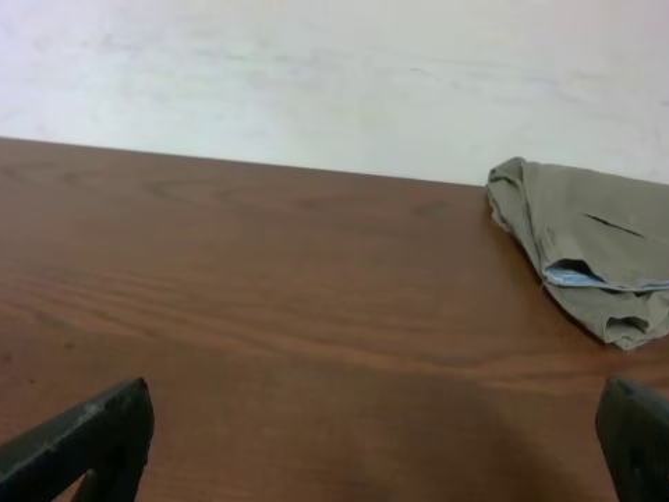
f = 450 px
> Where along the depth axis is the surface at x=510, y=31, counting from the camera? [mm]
491
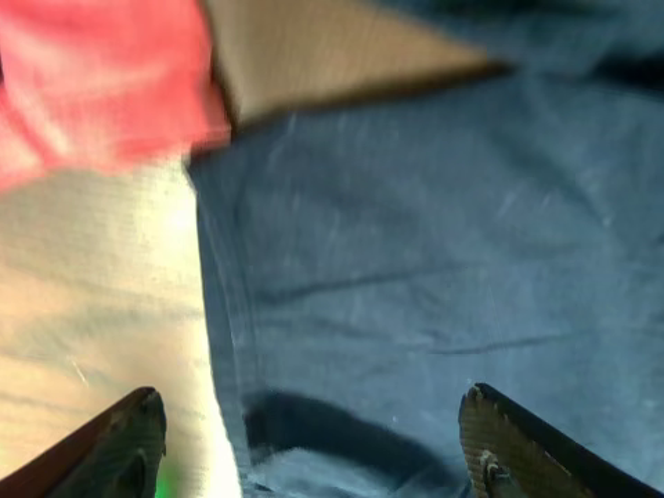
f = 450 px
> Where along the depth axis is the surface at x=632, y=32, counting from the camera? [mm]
173
